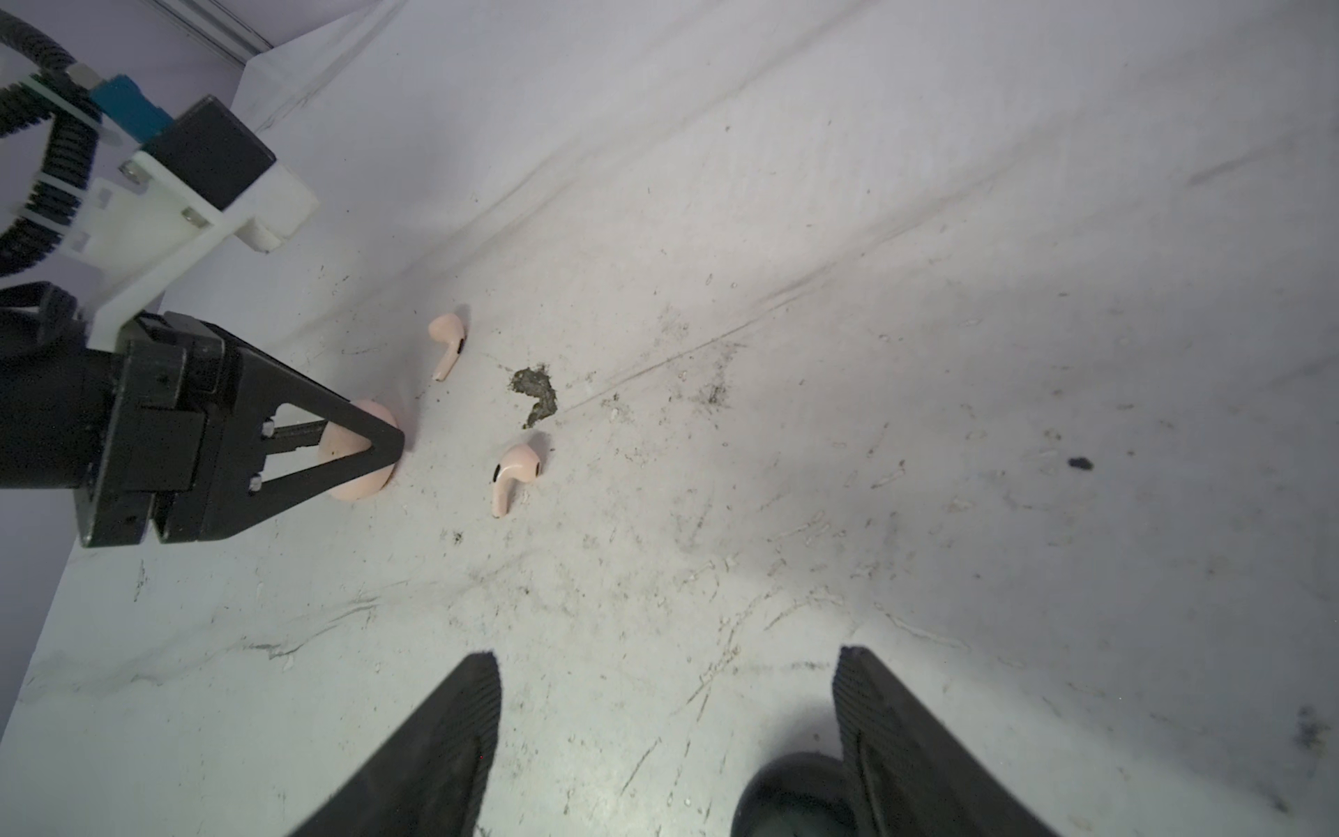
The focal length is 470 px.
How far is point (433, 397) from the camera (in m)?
0.249
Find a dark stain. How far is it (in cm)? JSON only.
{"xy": [532, 381], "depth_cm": 21.9}
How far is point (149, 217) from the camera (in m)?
0.165
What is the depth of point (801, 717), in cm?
14.1
